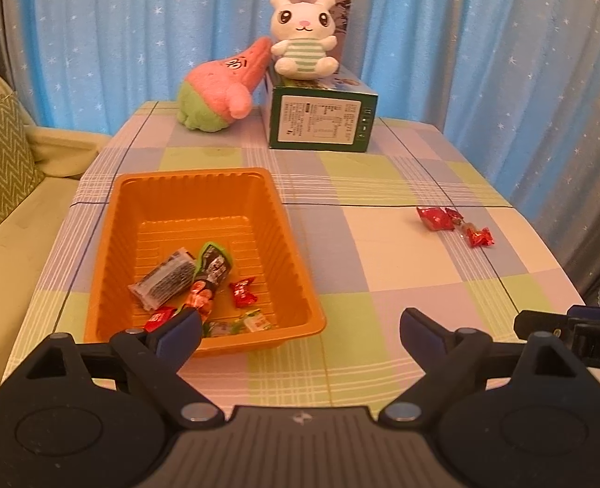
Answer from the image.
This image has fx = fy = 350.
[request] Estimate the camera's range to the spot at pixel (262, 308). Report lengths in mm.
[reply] 384mm
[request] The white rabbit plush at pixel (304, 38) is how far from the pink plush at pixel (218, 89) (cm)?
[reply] 19.4cm
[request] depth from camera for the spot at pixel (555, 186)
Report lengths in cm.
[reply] 101.5cm
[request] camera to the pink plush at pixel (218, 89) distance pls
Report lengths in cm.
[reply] 61.8cm
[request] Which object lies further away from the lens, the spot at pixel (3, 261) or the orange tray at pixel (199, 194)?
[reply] the spot at pixel (3, 261)
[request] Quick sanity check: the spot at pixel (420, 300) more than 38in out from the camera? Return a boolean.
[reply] false
